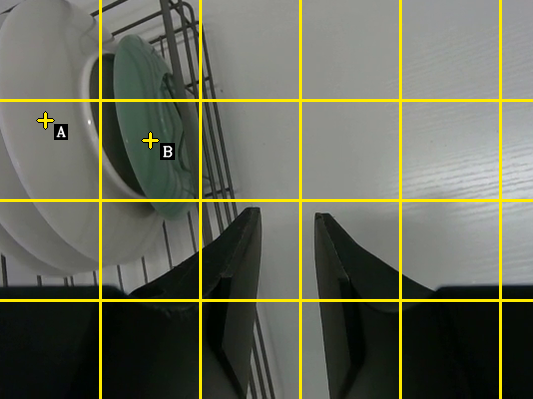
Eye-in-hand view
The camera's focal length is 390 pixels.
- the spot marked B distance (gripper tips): 16 cm
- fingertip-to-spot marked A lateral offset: Left 14 cm
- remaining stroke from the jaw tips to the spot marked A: 9 cm
